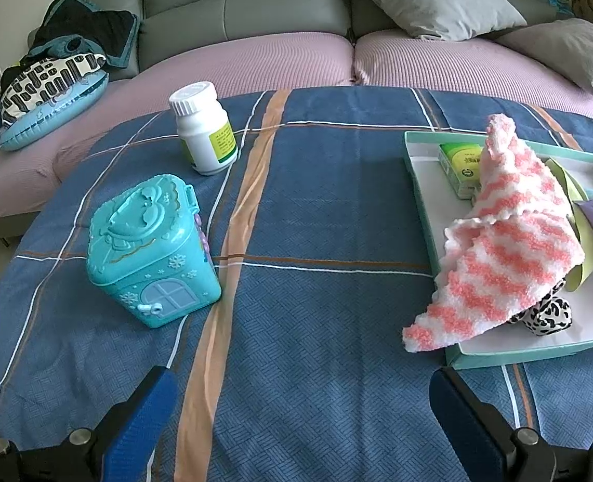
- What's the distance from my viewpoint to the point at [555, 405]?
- about 5.3 in
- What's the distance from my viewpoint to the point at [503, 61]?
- about 21.0 in
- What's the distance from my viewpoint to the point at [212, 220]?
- about 11.6 in
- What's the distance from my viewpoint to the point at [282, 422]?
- about 6.5 in
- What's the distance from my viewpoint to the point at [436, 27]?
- about 24.6 in
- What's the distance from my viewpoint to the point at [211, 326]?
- about 8.6 in
